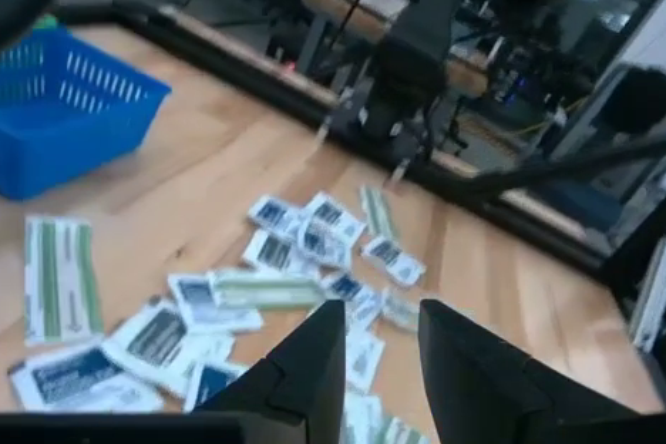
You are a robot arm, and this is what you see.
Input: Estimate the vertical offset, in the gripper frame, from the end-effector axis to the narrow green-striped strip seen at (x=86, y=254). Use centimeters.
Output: Down: 4.4 centimeters.
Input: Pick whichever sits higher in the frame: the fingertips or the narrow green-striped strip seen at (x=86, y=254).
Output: The narrow green-striped strip seen at (x=86, y=254).
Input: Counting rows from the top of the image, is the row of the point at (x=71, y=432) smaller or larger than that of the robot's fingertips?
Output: Larger.
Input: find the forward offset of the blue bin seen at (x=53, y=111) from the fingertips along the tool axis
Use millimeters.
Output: 290 millimeters.
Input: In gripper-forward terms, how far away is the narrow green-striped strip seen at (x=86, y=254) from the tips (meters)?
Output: 0.159 meters.
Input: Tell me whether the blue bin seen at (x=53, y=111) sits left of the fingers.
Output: Yes.
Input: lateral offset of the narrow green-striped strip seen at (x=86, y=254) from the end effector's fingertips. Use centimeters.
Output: Left: 16.4 centimeters.
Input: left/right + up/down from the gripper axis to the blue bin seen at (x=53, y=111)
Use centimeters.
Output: Left: 24.8 centimeters, up: 2.9 centimeters.
